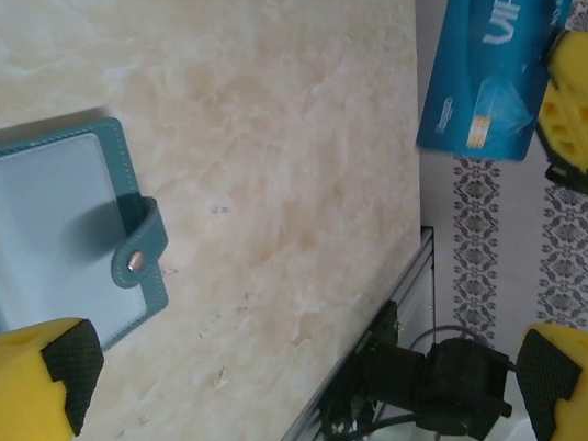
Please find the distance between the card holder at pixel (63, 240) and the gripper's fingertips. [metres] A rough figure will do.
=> 0.13 m
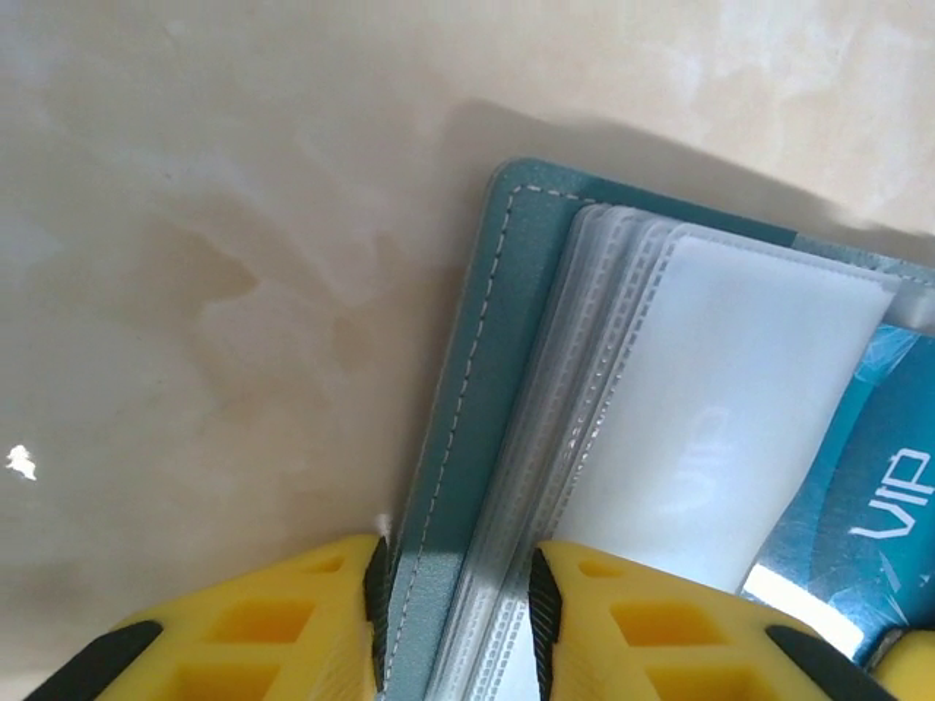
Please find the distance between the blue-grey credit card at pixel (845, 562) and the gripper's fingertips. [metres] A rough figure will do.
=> 0.09 m
